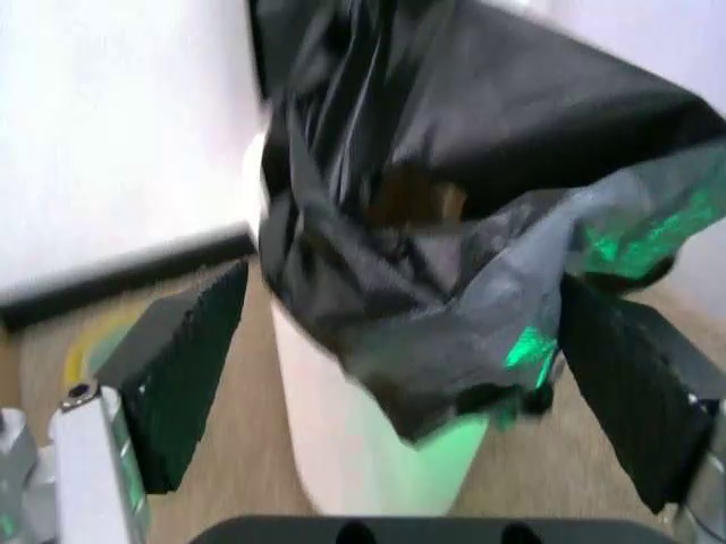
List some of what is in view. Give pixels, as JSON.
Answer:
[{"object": "bag", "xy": [454, 238]}]

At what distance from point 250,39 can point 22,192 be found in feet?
0.939

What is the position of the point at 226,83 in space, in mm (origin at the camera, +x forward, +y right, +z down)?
(466, -169, -180)

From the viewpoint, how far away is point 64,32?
375 millimetres

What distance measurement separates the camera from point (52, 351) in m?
0.436

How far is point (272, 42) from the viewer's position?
0.478 metres

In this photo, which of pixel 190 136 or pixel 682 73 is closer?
pixel 190 136

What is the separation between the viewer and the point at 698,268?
0.601 metres

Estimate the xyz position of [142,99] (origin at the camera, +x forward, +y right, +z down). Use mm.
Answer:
(428, -253, -152)

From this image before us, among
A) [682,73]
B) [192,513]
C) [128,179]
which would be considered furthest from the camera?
[682,73]

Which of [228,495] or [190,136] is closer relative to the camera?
[228,495]

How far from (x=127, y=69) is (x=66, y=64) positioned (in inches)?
2.15

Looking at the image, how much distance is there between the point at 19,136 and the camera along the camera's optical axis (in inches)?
15.25

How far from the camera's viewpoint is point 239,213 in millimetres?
537

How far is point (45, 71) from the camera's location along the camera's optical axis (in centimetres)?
37.9

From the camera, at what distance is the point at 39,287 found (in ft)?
1.452

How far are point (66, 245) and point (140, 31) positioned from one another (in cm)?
21.2

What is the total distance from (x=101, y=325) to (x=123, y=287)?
0.145 ft
